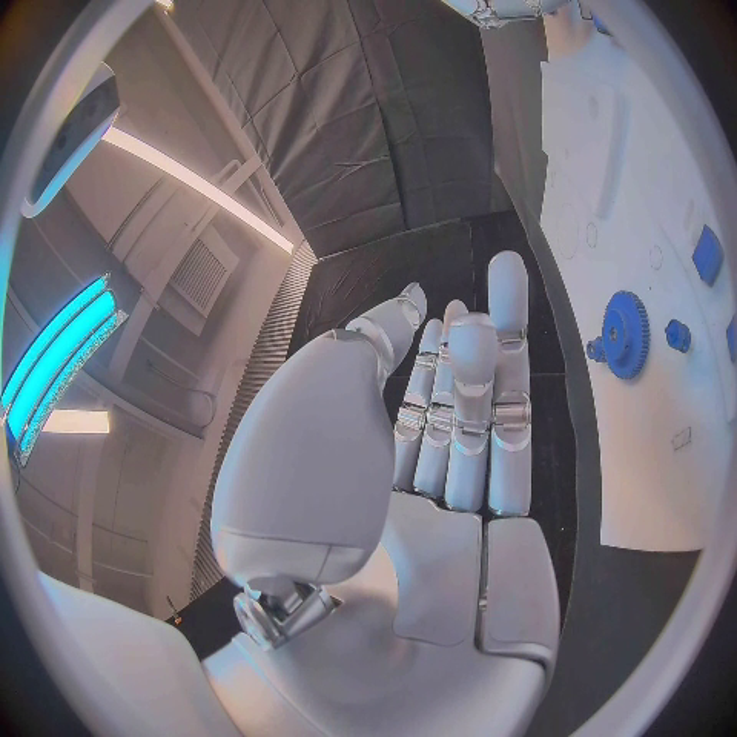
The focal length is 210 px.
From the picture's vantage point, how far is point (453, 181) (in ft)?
2.79

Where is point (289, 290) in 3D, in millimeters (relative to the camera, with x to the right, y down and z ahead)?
(-596, -453, 1382)

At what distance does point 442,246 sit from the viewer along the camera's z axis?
95.1 centimetres

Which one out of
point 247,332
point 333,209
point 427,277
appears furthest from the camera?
point 247,332

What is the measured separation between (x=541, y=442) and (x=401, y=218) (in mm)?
1109

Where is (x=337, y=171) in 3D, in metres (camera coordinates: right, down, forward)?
(-0.197, -0.871, 0.939)

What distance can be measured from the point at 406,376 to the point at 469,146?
2.990 ft

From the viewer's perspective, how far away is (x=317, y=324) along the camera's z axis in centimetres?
108.4

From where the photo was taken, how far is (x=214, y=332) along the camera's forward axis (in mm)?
1361

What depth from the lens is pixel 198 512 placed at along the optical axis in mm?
925

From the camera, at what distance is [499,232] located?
84.2 cm

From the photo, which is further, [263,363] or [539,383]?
[263,363]

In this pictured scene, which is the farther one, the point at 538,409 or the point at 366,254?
the point at 366,254

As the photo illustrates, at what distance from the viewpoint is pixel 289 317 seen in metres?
1.23

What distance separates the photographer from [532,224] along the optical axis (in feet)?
0.97

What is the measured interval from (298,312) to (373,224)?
2.046 feet

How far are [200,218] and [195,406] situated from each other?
1.08 meters

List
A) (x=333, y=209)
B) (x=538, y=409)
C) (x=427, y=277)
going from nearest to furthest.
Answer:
1. (x=538, y=409)
2. (x=427, y=277)
3. (x=333, y=209)

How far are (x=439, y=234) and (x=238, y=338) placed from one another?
5.060 feet

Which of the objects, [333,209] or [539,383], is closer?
[539,383]

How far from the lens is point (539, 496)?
47.9 centimetres

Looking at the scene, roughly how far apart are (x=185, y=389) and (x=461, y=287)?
5.929 feet

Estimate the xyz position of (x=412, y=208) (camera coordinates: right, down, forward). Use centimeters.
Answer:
(21.6, -71.8, 101.5)
